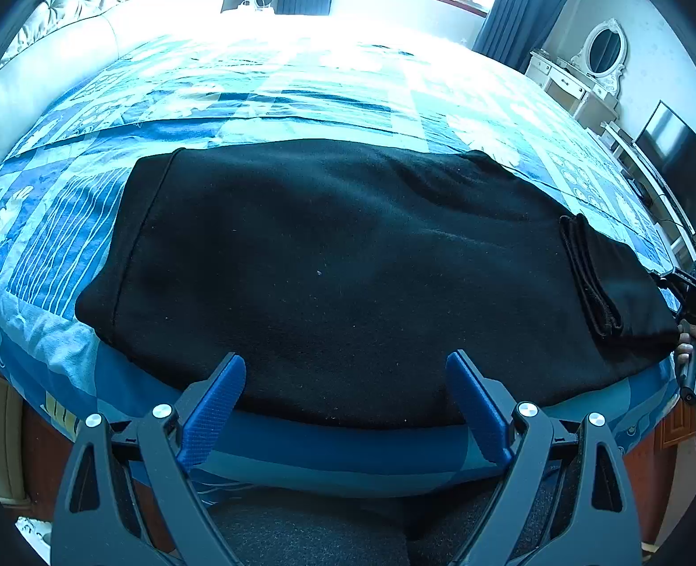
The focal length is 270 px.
Q: Looking at this photo, what's the depth of pixel x=133, y=128? Reply in plain English.
A: I'd say 22.1 centimeters.
Q: How distant is pixel x=311, y=350 from pixel x=133, y=128? Reply in plain English.
A: 35.2 centimeters
Q: Which is closer: pixel x=491, y=242, pixel x=436, y=63? Reply in plain English.
A: The closer one is pixel x=491, y=242.
Q: Quick check: how far is pixel x=247, y=93 from pixel x=408, y=116? Reply in plain English.
A: The distance is about 20.6 centimeters.
Q: Tell me how far into the scene pixel x=311, y=350 sits, measured from the camera. Reply in plain English.
A: About 11.4 centimeters.
Q: How far away does pixel x=247, y=93 sit from the point where this was shot? Reply in plain English.
A: Roughly 27.1 centimeters.
